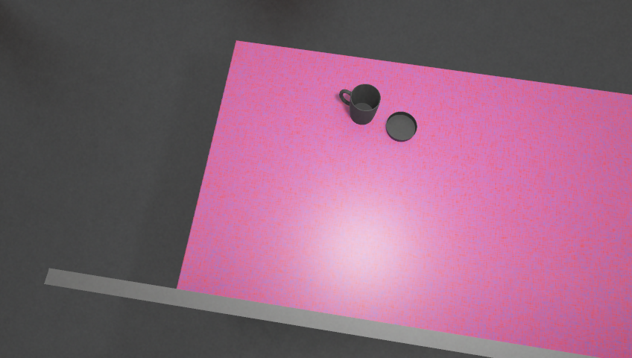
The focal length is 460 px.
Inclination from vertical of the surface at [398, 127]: 90 deg
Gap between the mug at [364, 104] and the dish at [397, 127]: 3 centimetres
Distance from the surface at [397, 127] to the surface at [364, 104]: 11 centimetres
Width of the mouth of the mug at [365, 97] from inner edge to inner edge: 7 centimetres
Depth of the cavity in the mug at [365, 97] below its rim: 9 centimetres
